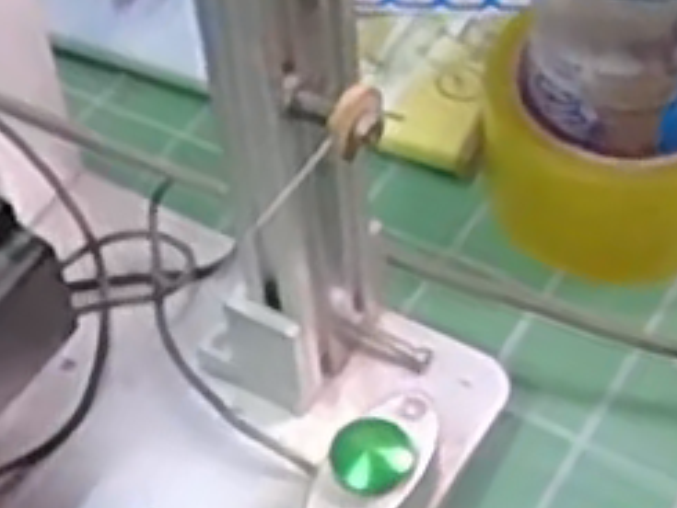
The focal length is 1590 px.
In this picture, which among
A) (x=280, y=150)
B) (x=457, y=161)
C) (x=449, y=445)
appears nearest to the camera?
(x=280, y=150)

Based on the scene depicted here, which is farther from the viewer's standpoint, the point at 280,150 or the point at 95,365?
the point at 95,365

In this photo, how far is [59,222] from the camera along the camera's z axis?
0.537 metres

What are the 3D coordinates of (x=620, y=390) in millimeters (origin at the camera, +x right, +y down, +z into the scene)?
(93, 45, 518)

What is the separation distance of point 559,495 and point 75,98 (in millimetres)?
250

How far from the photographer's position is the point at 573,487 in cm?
49.8

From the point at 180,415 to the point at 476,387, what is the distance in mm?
93

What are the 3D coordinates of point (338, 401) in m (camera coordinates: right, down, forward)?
(0.000, 0.047, 0.504)

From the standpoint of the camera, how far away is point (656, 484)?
49.8cm

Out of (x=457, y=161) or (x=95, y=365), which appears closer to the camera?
(x=95, y=365)

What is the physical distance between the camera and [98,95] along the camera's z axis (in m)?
0.624

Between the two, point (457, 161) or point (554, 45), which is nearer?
point (554, 45)

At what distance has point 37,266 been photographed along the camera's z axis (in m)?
0.427

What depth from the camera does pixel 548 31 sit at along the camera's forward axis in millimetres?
521

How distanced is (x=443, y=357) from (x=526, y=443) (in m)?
0.040

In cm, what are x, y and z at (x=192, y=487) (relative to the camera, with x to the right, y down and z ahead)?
(-4.4, 7.1, 48.8)

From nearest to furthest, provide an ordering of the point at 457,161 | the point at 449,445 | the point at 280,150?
1. the point at 280,150
2. the point at 449,445
3. the point at 457,161

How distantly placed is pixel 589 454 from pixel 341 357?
8.6 cm

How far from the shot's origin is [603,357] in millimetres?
522

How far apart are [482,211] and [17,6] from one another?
0.608 feet

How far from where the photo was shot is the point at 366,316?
1.669 ft

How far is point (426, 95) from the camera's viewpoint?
0.585 m

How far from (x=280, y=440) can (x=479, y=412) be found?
0.062 metres
